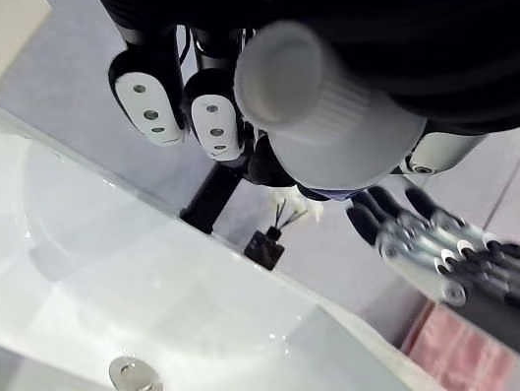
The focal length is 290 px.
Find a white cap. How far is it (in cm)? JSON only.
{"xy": [325, 106], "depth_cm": 6.2}
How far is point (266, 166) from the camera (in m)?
0.130
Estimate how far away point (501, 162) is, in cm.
68.8
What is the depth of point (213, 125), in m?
0.105
